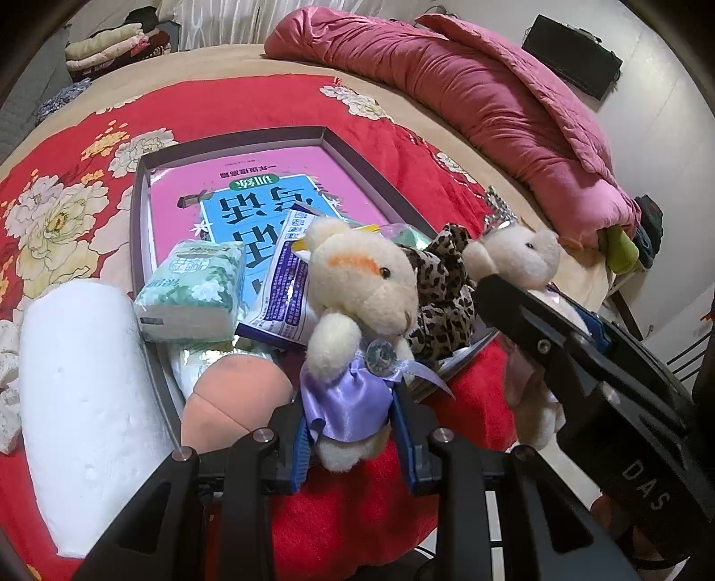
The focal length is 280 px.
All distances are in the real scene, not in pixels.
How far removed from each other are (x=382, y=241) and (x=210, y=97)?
0.514 metres

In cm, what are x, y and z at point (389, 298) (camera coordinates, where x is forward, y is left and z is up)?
(9.9, -1.2, 0.5)

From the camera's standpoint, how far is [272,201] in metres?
0.229

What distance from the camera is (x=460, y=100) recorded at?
18.65 inches

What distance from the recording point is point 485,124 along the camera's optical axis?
448mm

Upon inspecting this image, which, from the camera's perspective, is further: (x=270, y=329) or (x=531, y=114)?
(x=531, y=114)

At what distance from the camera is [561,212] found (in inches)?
14.80

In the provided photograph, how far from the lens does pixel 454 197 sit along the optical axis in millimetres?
316

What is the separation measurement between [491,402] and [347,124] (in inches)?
17.05

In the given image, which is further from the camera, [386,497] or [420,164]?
[420,164]

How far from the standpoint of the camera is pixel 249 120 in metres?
0.318

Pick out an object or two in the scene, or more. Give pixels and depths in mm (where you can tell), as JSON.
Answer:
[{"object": "tray", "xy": [142, 214], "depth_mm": 172}, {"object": "purple dress", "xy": [348, 412], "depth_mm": 91}, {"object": "leopard-print cloth", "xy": [442, 286], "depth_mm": 146}, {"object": "blue-and-white packet", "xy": [286, 295], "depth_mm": 146}, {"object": "white paper roll", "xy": [85, 393]}, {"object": "peach-coloured soft ball", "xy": [237, 393], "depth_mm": 92}]

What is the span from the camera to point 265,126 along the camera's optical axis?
0.319 metres

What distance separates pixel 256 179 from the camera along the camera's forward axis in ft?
0.786

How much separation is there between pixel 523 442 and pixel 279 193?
26.4cm

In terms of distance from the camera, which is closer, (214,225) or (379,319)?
(379,319)

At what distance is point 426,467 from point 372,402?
0.034 meters

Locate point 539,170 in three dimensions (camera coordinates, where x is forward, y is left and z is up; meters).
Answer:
(0.382, -0.351, 0.269)
